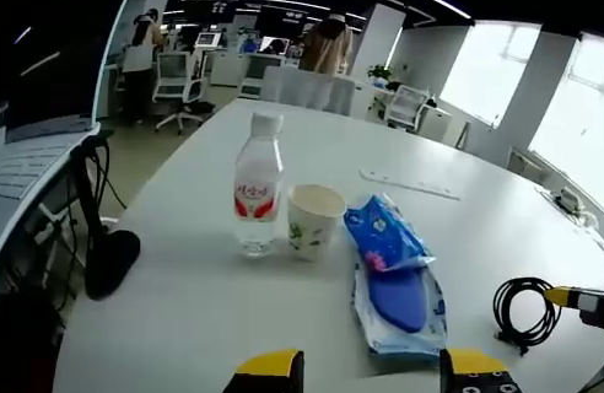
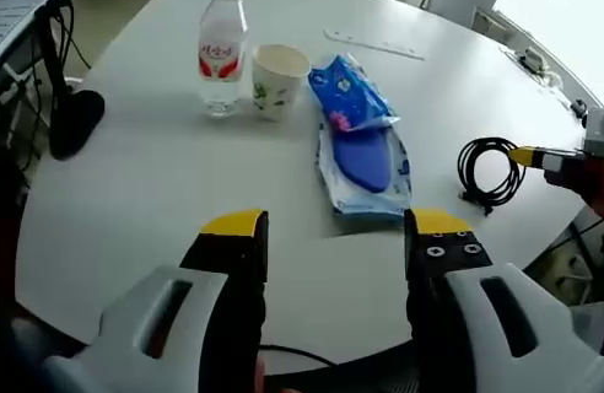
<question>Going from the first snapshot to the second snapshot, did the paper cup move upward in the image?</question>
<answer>yes</answer>
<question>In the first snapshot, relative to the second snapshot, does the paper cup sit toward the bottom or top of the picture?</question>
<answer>bottom</answer>
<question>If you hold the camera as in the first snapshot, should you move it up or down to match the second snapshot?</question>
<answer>down</answer>
